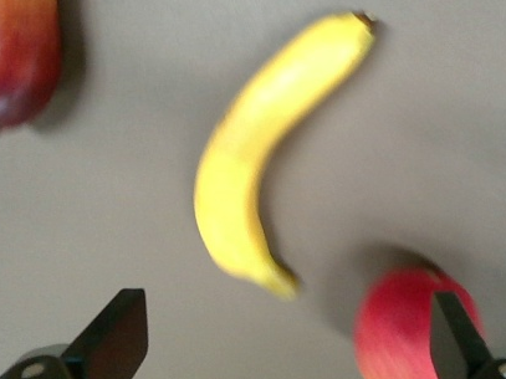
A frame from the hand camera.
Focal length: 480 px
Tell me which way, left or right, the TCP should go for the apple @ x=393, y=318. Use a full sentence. Relative to my fingers, the apple @ x=393, y=318 is on my right.
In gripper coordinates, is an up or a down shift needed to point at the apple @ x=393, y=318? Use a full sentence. To aim directly at the apple @ x=393, y=318, the end effector must shift, in its own frame, down.
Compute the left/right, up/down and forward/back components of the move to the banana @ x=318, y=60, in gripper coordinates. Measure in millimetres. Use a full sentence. The TCP reaches the banana @ x=318, y=60 after a tool-frame translation of 10 millimetres right, 94 millimetres up and 119 millimetres forward.
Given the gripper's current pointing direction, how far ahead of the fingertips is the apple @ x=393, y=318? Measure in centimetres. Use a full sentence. The approach-axis offset between the TCP and the apple @ x=393, y=318 is 9.6 centimetres.
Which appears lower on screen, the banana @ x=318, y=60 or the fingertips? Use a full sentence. In the frame, the fingertips appear lower than the banana @ x=318, y=60.
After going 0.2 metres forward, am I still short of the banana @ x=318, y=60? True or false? false
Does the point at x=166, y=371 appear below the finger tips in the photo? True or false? True.
